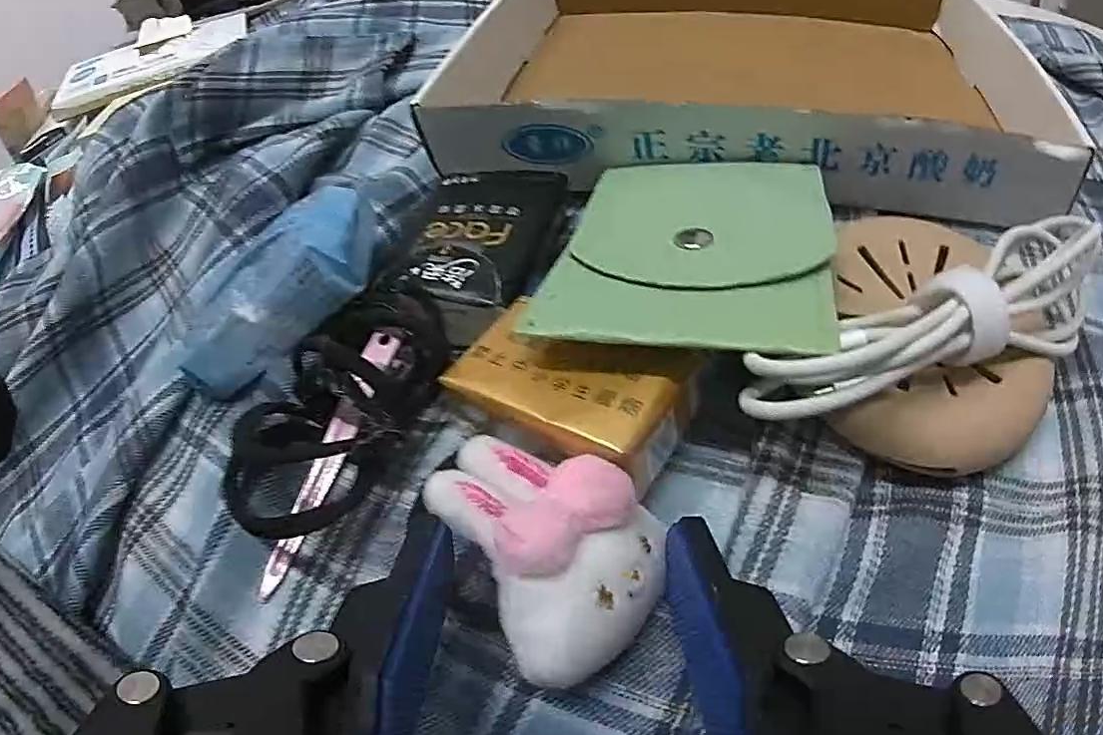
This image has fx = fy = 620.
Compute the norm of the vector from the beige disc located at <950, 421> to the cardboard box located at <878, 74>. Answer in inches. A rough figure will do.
8 in
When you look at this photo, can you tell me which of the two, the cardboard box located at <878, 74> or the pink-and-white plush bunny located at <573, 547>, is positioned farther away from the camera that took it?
The cardboard box lies farther out.
